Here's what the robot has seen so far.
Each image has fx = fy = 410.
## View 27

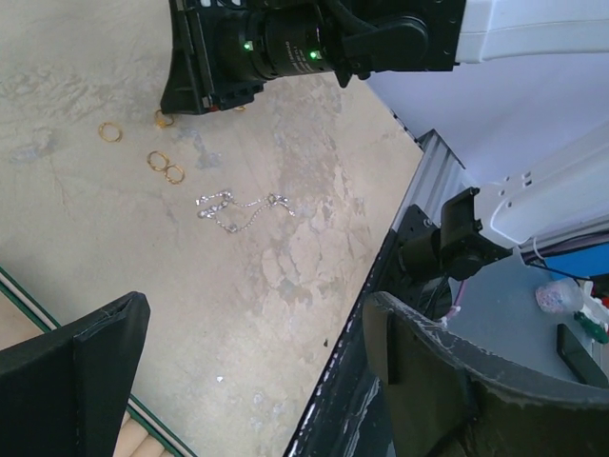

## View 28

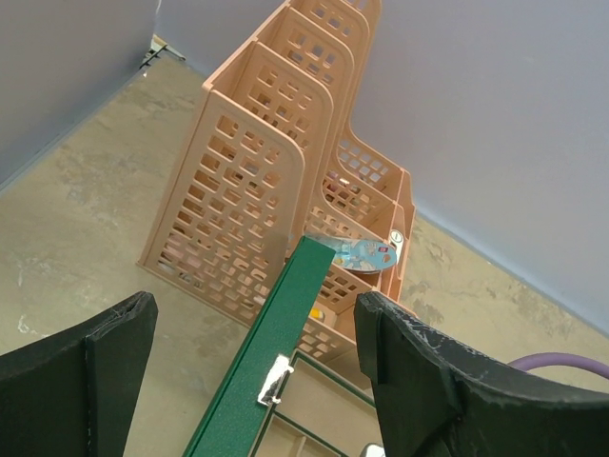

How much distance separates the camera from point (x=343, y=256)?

Judging by eye, point (x=343, y=256) is 520mm from the camera.

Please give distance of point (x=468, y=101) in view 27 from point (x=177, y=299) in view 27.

A straight line from point (x=468, y=101) in view 27 to point (x=177, y=299) in view 27 would be 579mm long.

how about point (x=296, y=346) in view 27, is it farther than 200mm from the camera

yes

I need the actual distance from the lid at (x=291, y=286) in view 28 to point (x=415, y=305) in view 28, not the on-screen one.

Between the lid at (x=291, y=286) in view 28 and point (x=415, y=305) in view 28, the distance is 409mm.

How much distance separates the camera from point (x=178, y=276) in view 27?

The estimated depth of point (x=178, y=276) in view 27 from the camera is 382mm.

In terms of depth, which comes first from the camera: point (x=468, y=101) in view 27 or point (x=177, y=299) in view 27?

Comparing how far point (x=468, y=101) in view 27 and point (x=177, y=299) in view 27 are from the camera, the nearer is point (x=177, y=299) in view 27.

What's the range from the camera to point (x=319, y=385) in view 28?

Seen from the camera, point (x=319, y=385) in view 28 lies at a depth of 450mm.

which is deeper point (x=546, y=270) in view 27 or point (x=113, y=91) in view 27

Between point (x=546, y=270) in view 27 and point (x=113, y=91) in view 27, the one lying at greater depth is point (x=546, y=270) in view 27.

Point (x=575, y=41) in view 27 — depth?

Point (x=575, y=41) in view 27 lies at roughly 270mm from the camera.

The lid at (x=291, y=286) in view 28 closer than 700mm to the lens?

yes

